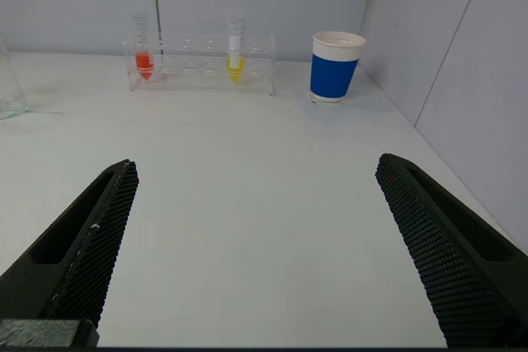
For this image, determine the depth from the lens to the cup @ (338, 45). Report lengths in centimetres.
I'd estimate 44.5 cm.
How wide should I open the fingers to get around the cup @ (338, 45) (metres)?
It measures about 0.064 m.
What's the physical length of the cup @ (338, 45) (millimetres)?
It's 111 mm long.
